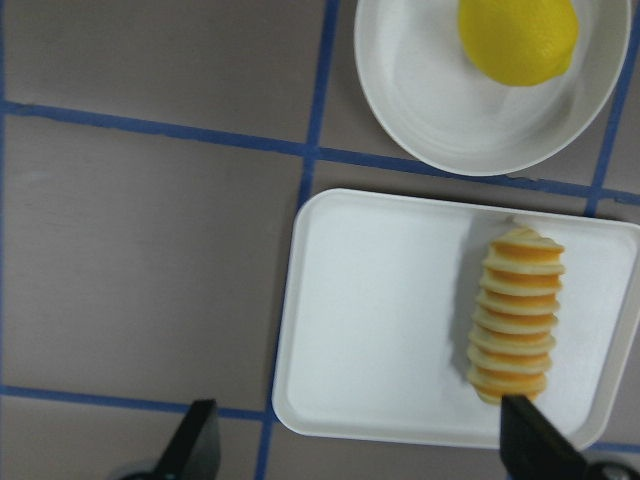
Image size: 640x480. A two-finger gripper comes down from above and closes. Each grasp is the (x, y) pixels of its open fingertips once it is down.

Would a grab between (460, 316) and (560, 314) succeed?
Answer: Yes

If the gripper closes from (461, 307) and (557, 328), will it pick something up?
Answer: Yes

